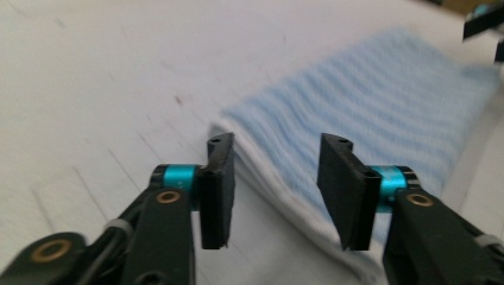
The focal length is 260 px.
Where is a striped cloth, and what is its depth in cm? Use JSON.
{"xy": [388, 96], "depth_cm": 23.5}
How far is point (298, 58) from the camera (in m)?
0.261
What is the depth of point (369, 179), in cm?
7.1
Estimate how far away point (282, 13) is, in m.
0.336
